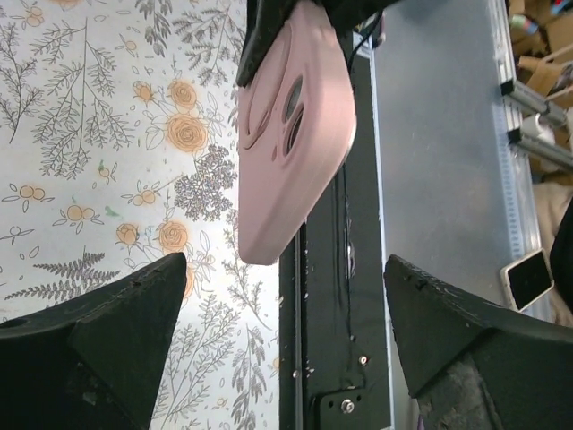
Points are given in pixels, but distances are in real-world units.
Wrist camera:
distance from the spot at <265, 145> to the spot at <525, 307>:
66.6 cm
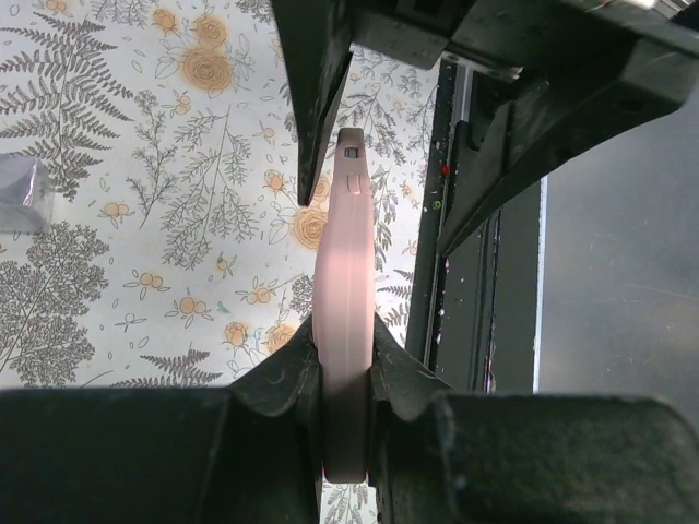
distance from the spot at <128, 50> to the spot at <536, 190>:
44.4 cm
